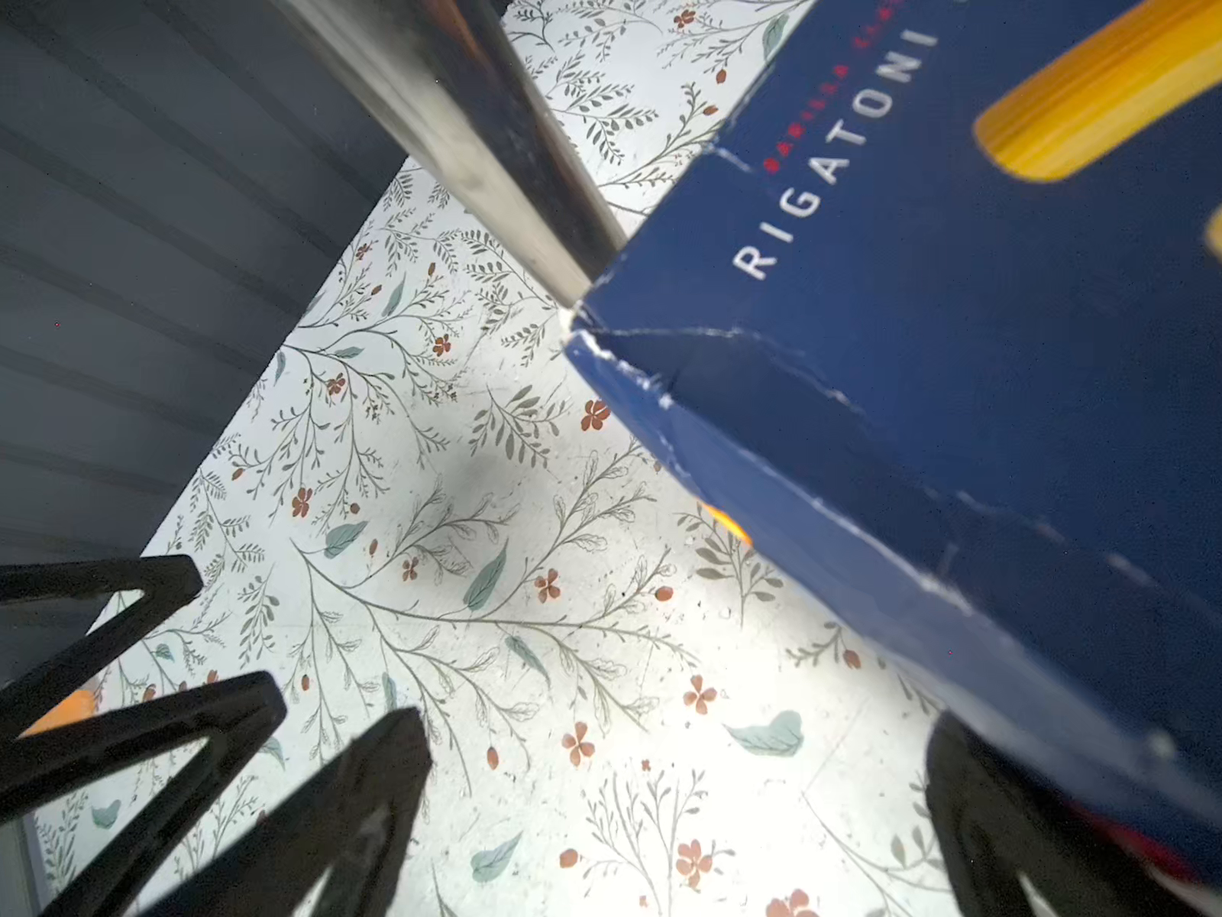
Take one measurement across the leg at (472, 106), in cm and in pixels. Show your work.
Real span ≈ 2.6 cm
Endpoints: (417, 159), (520, 62)
Span in the image = √((520 − 417)² + (159 − 62)²) = 141 px
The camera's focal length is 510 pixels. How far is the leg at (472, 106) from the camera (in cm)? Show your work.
Distance = focal length × real span / span in the image = 510 × 2.6 / 141 = 9.4 cm
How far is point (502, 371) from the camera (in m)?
0.289
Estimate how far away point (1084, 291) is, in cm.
6.6
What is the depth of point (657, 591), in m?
0.213
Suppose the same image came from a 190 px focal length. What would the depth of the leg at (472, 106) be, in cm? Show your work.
Distance = focal length × real span / span in the image = 190 × 2.6 / 141 = 3.5 cm
